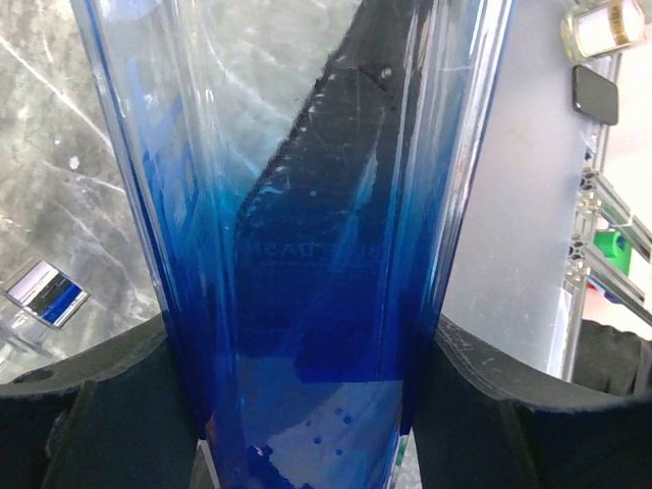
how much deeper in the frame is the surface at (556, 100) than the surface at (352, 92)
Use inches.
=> 23.6 inches
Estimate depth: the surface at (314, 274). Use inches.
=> 3.2 inches
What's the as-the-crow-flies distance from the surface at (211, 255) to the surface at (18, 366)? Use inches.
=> 6.7 inches
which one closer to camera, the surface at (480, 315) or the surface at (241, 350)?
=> the surface at (241, 350)
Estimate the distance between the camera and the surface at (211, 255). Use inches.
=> 3.1 inches
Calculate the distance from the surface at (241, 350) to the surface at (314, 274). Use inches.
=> 0.9 inches
